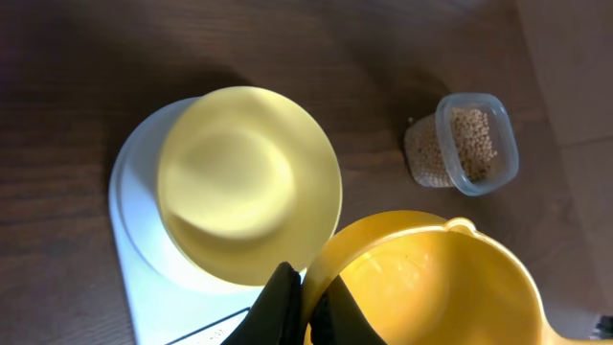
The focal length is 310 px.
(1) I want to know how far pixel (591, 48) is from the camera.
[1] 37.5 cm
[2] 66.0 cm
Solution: [2] 66.0 cm
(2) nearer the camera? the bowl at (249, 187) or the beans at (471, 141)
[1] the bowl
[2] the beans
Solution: [1] the bowl
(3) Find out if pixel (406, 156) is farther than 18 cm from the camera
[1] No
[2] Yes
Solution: [2] Yes
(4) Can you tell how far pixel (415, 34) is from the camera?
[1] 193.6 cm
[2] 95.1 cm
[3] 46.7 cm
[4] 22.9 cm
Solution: [3] 46.7 cm
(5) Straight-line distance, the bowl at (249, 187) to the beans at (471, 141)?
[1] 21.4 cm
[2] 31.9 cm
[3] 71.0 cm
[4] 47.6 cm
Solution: [2] 31.9 cm
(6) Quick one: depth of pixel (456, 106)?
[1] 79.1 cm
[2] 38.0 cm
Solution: [2] 38.0 cm
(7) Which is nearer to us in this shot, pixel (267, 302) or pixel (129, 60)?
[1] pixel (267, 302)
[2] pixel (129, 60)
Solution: [1] pixel (267, 302)
